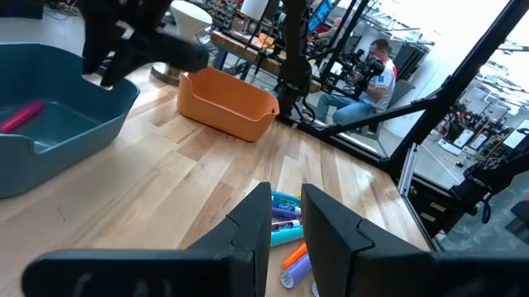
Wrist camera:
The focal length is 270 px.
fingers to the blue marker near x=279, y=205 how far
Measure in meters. 0.294 m.
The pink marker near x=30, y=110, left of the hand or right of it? Left.
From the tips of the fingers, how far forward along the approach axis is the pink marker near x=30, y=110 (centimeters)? 23.2 cm.
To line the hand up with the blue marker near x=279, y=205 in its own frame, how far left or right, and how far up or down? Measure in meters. Right: 0.009 m, then down: 0.156 m.
